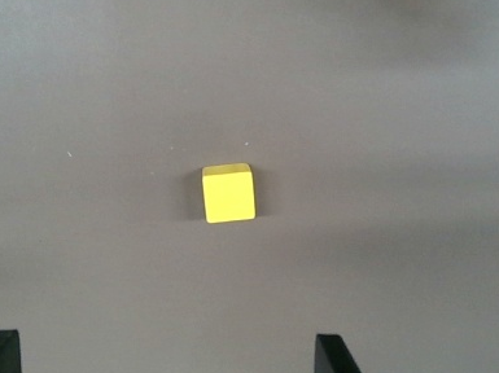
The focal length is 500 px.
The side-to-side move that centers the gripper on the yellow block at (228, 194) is 37 millimeters right.
